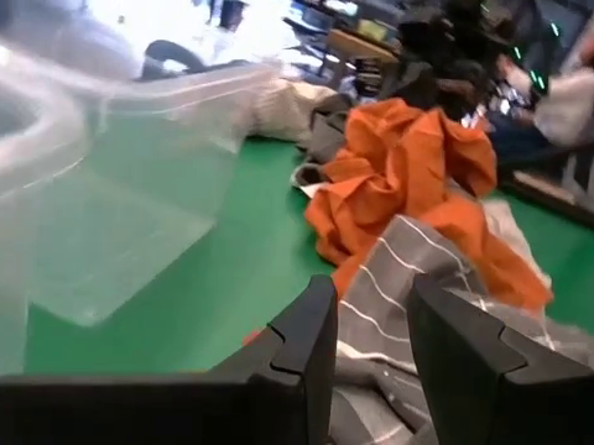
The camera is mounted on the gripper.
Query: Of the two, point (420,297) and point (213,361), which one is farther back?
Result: point (213,361)
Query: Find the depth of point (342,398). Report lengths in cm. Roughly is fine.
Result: 17
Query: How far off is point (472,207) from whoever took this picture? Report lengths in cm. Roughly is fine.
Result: 37
